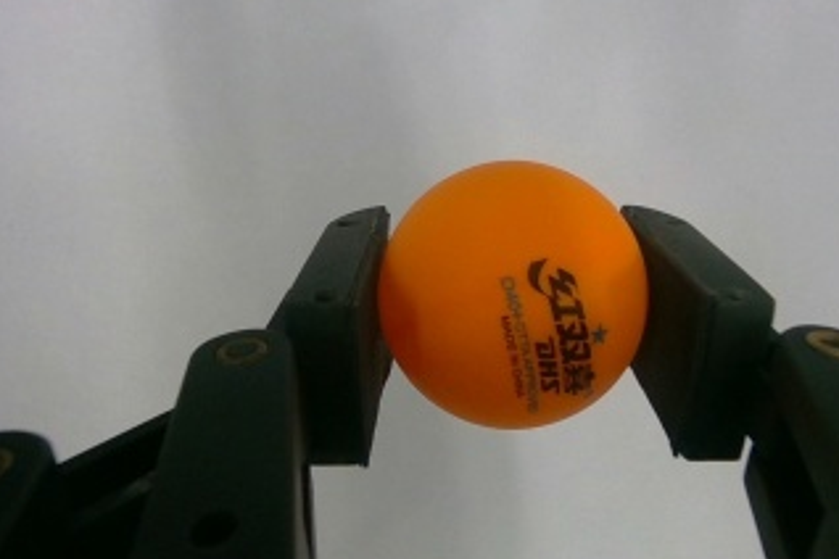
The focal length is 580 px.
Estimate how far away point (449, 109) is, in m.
0.225
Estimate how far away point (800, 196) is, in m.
0.225
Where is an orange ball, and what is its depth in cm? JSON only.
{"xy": [513, 278], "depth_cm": 8.0}
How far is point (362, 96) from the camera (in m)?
0.225
